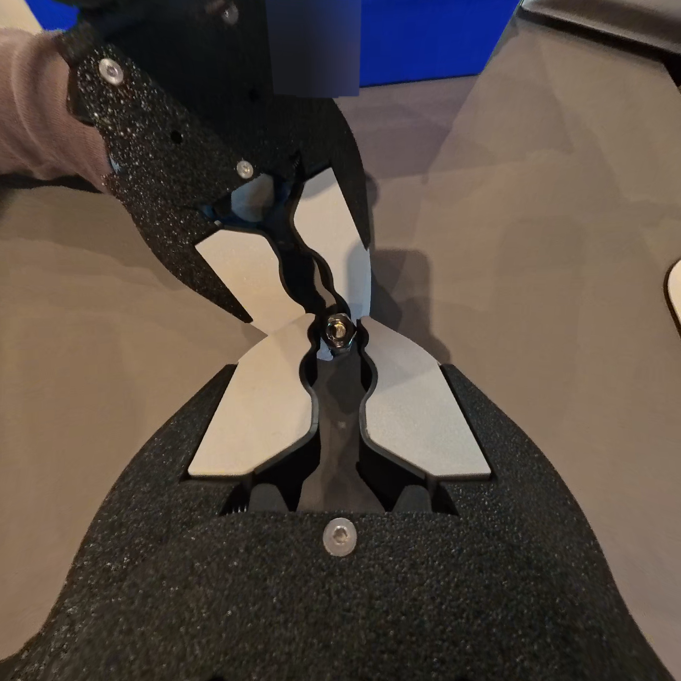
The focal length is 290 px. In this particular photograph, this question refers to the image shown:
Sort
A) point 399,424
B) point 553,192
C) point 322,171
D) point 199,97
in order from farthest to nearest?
point 553,192, point 322,171, point 199,97, point 399,424

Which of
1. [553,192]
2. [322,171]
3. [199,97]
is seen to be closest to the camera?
[199,97]

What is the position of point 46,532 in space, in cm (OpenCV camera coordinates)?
(-16.7, 10.9, 16.2)

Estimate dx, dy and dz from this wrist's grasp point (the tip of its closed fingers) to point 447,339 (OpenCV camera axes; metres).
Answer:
(0.069, 0.009, 0.040)

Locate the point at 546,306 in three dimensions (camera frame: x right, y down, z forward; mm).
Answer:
(135, -22, 187)

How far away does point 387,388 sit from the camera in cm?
8.5

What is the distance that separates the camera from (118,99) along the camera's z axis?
8.8 centimetres

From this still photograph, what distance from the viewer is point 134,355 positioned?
0.182m

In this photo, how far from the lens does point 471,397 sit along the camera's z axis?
0.268ft

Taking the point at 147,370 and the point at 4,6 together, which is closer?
the point at 147,370

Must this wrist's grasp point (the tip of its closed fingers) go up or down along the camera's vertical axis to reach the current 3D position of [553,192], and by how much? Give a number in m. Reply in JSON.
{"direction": "up", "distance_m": 0.096}

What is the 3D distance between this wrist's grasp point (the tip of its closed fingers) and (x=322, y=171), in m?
0.066

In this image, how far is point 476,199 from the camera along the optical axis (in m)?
0.203

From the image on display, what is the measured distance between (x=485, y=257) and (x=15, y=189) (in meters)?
0.337

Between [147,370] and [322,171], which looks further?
[147,370]

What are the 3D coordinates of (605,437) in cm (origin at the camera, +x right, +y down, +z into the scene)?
(15.8, 5.8, 17.0)

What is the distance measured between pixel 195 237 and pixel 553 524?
0.137 metres

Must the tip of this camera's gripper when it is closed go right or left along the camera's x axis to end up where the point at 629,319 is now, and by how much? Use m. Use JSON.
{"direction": "right", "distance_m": 0.187}

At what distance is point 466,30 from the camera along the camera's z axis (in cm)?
19.2

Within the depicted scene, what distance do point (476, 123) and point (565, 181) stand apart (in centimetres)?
7.8

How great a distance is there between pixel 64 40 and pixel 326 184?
0.086 m

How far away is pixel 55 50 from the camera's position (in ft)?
0.393

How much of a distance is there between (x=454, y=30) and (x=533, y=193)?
120mm

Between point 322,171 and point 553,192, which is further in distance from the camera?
point 553,192

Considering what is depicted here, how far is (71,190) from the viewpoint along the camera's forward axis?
204mm

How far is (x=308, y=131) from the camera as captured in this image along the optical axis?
0.112 metres

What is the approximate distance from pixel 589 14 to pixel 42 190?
1.410 ft
